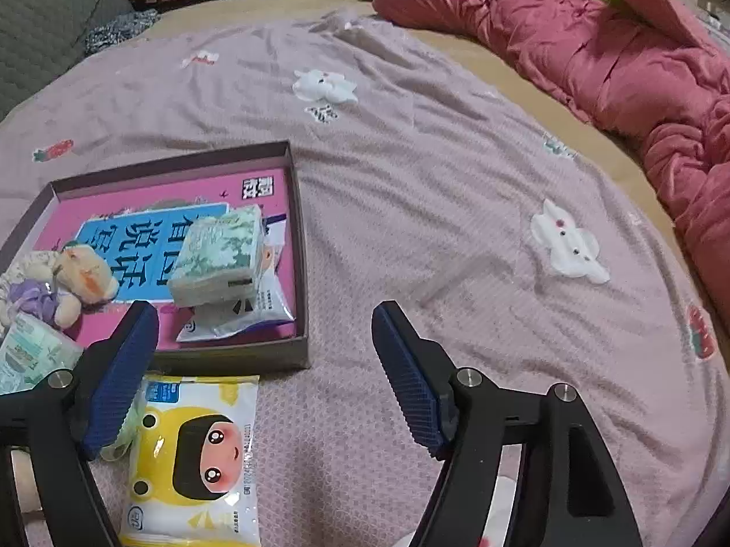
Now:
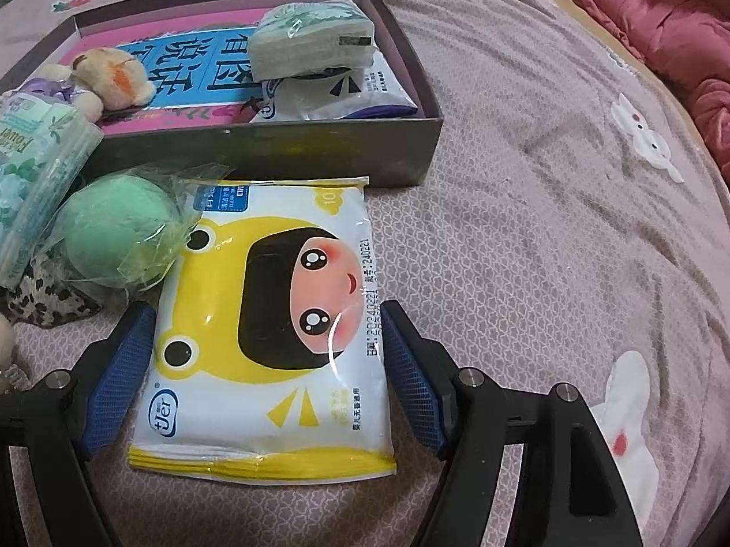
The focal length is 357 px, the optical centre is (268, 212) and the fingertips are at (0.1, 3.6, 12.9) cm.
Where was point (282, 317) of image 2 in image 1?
[195, 471]
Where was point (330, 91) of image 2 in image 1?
[232, 309]
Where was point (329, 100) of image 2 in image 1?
[231, 317]
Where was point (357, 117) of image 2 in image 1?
[246, 339]
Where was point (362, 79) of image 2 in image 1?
[254, 299]
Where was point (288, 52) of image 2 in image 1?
[194, 292]
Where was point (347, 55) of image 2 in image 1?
[236, 291]
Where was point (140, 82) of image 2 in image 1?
[106, 282]
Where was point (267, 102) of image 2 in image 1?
[190, 320]
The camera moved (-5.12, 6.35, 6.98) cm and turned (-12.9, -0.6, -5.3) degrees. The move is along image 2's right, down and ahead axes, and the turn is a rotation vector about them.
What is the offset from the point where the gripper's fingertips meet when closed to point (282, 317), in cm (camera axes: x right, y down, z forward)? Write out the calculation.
Same point in image 1: (195, 471)
Lens distortion: too large to triangulate
Estimated depth: about 10.5 cm
Right of the camera = (x - centre x) * depth / focal length = (282 - 268) * 10.5 / 357 = 0.4 cm
Down from the camera = (y - centre y) * depth / focal length = (317 - 212) * 10.5 / 357 = 3.1 cm
From the fingertips = (right, down, depth) - fingertips = (0.4, 3.1, 10.5) - (0.1, 3.6, 12.9) = (0.3, -0.5, -2.4) cm
Would closing now pinch that exact spot? maybe
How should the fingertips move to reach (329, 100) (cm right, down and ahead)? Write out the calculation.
Same point in image 1: (231, 317)
Lens distortion: too large to triangulate
Estimated depth: about 15.4 cm
Right of the camera: about 2.8 cm
Down from the camera: about -5.1 cm
From the fingertips = (right, down, depth) - fingertips = (2.8, -5.1, 15.4) - (0.1, 3.6, 12.9) = (2.7, -8.7, 2.5) cm
Would closing now pinch that exact spot? no
